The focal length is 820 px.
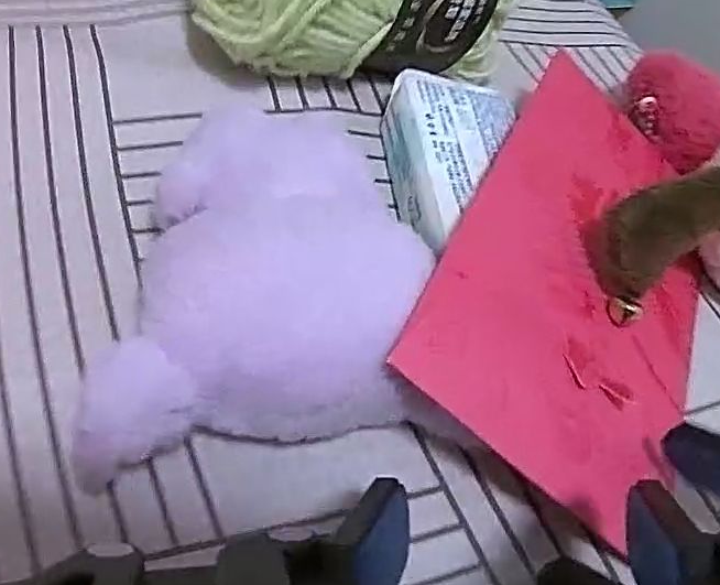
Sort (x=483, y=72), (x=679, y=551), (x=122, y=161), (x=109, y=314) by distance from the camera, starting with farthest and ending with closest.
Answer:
(x=483, y=72), (x=122, y=161), (x=109, y=314), (x=679, y=551)

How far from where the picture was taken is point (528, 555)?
0.184 metres

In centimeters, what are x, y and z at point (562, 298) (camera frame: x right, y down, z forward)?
(5.3, 0.1, 21.3)

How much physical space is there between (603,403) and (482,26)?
0.492 feet

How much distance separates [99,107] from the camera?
0.812 feet

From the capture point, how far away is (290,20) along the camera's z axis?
238 mm

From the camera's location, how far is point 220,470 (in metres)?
0.181

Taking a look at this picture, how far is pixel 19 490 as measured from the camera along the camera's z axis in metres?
0.164

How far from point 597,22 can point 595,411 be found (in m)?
0.271

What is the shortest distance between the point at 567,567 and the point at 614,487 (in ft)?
0.079

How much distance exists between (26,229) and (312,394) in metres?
0.099

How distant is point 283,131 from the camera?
217 mm

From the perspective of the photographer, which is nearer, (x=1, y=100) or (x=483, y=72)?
(x=1, y=100)

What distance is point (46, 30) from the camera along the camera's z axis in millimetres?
268

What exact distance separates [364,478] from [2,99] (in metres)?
0.163

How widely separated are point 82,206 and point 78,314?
0.124 ft

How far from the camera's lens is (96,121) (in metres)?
0.243

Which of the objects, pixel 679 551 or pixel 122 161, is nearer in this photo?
pixel 679 551

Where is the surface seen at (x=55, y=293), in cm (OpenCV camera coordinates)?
(-7.8, 0.0, 20.1)

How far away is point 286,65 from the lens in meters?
0.265

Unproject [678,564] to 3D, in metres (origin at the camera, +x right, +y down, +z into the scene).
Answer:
(0.042, 0.037, 0.099)

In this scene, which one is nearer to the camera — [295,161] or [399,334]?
[399,334]

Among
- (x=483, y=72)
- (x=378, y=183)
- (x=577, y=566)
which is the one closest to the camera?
(x=577, y=566)
